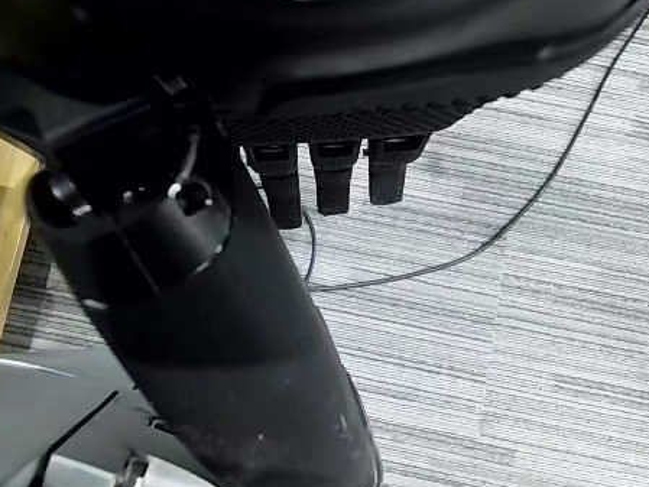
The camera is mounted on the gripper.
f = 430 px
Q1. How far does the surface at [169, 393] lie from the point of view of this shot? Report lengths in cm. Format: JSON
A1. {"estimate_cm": 7.2}

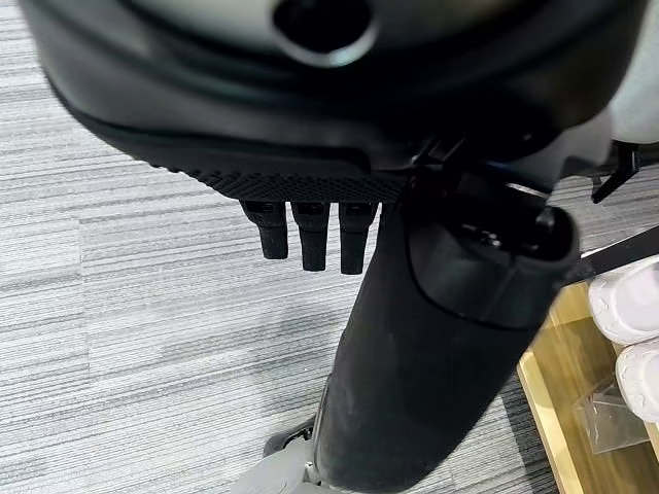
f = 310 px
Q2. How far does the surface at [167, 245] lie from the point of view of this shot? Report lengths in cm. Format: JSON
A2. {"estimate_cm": 56.5}

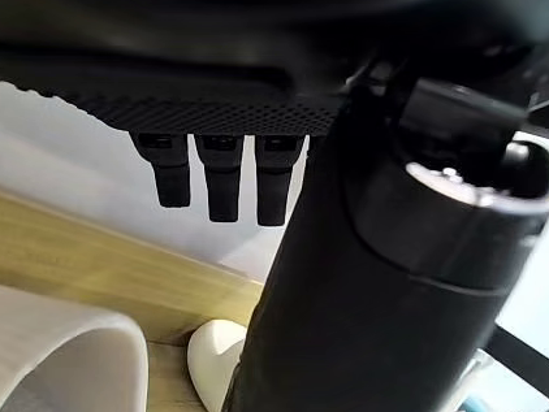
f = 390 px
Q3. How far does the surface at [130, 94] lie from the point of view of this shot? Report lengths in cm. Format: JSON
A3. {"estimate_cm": 6.3}

